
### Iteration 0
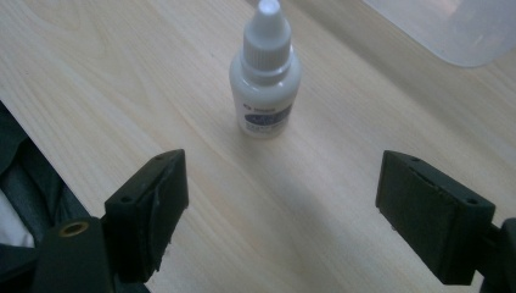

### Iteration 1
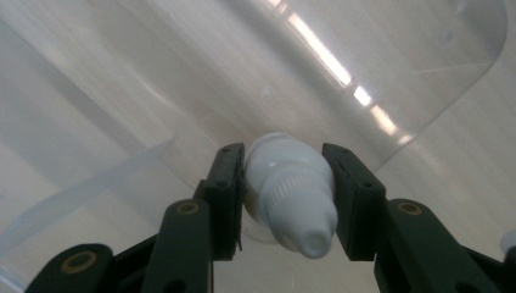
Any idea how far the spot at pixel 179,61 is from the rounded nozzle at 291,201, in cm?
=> 10
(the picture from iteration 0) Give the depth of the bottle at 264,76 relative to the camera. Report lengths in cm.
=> 10
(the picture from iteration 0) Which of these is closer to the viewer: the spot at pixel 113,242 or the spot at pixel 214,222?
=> spot at pixel 113,242
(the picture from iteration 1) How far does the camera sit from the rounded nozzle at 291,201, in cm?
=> 7
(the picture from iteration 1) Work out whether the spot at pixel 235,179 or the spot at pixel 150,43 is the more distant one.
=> spot at pixel 150,43
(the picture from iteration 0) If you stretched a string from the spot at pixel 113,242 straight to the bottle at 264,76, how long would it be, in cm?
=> 7
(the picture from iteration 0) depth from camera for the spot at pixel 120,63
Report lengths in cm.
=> 17
